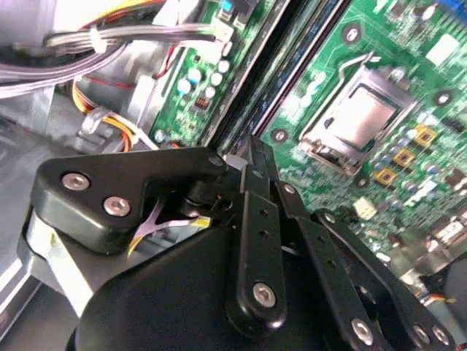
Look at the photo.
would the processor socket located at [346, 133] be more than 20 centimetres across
No.

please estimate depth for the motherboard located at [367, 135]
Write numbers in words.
Nineteen centimetres.

